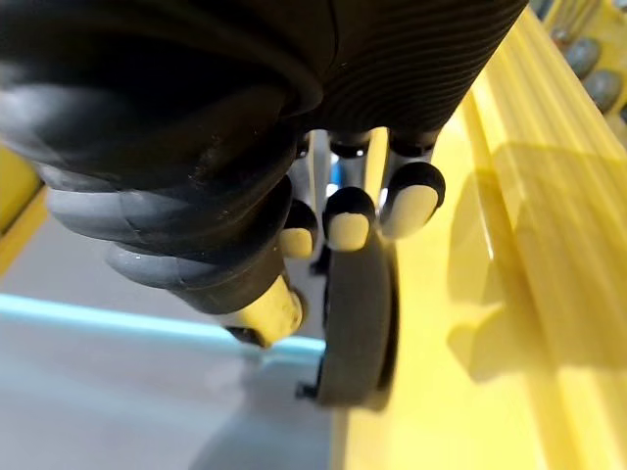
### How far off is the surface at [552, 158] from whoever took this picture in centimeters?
11.3 centimetres

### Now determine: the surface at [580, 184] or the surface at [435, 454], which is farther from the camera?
the surface at [435, 454]

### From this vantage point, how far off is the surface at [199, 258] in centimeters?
6.7 centimetres

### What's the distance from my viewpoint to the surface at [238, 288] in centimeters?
8.0 centimetres

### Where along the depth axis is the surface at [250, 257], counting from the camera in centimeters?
7.1 centimetres

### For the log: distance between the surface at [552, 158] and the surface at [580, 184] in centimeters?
1.4 centimetres

